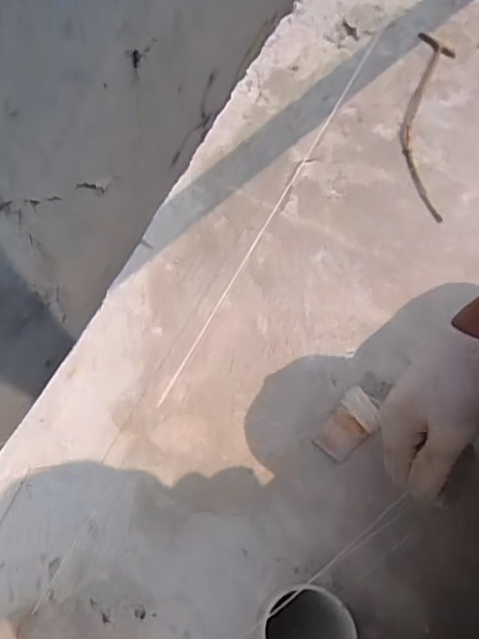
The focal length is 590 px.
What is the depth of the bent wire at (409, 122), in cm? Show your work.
Endpoints: (438, 38), (424, 207)
Actual size ≈ 21.1 cm
Size in the image = sqrt((438 - 424)^2 + (207 - 38)^2) = 170 px
Distance = focal length * actual size / size in the image = 590 * 21.1 / 170 = 73.2 cm
